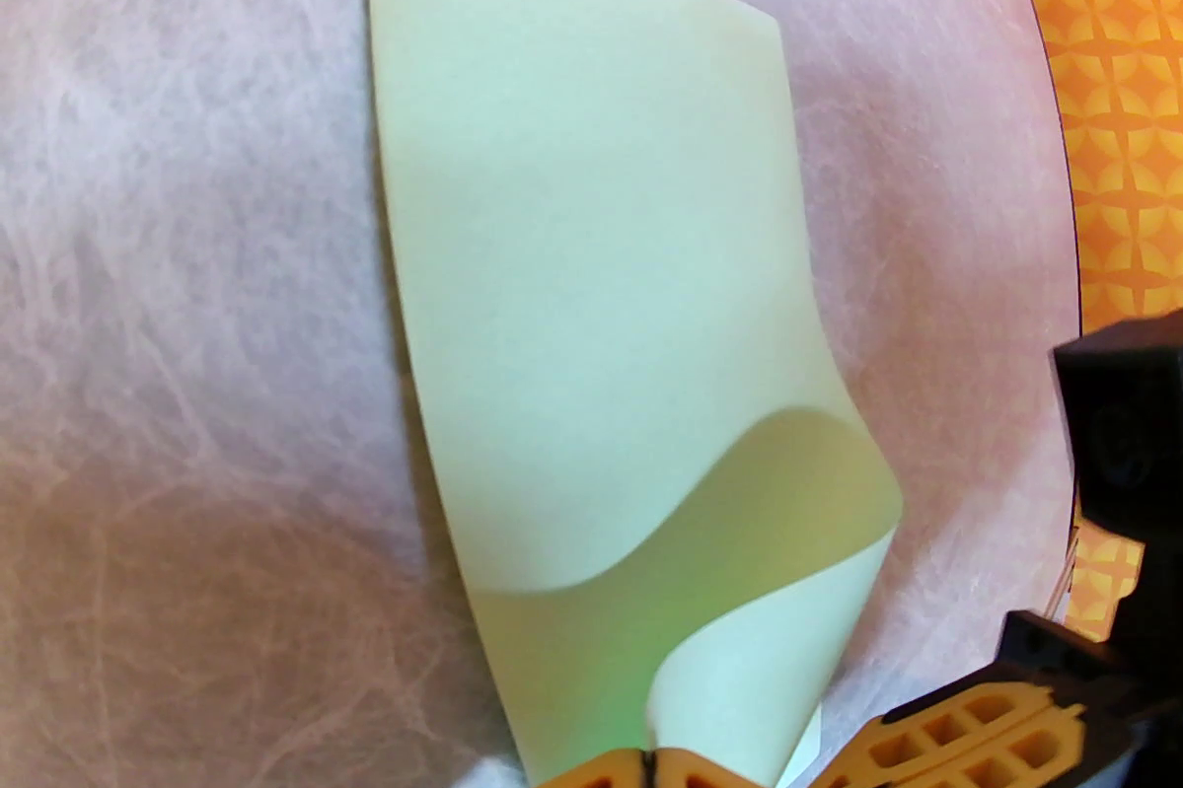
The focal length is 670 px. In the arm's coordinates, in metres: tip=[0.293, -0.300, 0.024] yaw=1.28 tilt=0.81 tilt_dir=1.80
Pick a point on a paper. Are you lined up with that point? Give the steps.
Paper: at (668, 491)
Going straight down, the gripper lands at: (543, 714)
Gap right in the image ≈ 0.029 m
Gap up in the image ≈ 0.033 m
Image right, in the arm's axes = (cos(yaw), sin(yaw)) = (cos(1.28), sin(1.28)) = (0.287, 0.958)
Image up, in the arm's axes = (-sin(yaw), cos(yaw)) = (-0.958, 0.287)
Move = gap right × image right + gap up × image up = 0.029 × (0.287, 0.958) + 0.033 × (-0.958, 0.287) = (-0.023, 0.037) m
Target = tip + move = (0.293, -0.300) + (-0.023, 0.037) = (0.270, -0.263) m
Distance to move = √((-0.023)² + 0.037²) = 0.044 m
Lined up (within 0.02 m)? 0.044 ≥ 0.02, so no
